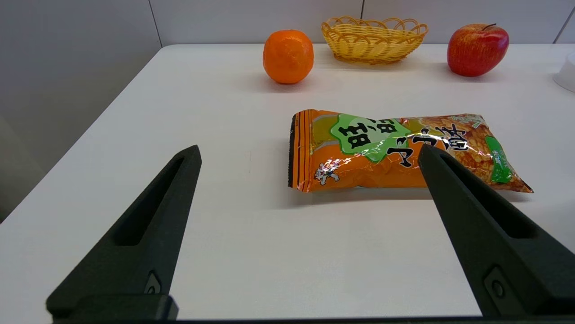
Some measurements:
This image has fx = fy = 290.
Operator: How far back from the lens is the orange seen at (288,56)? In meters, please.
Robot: Looks like 0.404 m.
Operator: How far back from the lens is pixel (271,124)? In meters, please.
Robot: Looks like 0.367 m.
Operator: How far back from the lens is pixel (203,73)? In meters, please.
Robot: Looks like 0.485 m.
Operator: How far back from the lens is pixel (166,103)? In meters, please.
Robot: Looks like 0.407 m.
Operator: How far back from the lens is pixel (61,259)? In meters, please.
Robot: Looks like 0.223 m.
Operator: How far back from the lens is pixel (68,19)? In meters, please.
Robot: Looks like 0.554 m.
